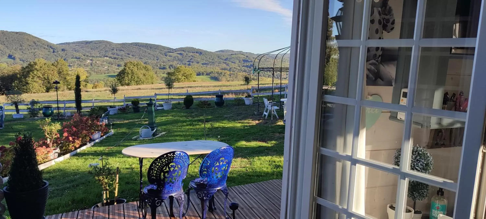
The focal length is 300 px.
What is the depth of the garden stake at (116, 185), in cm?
311.5
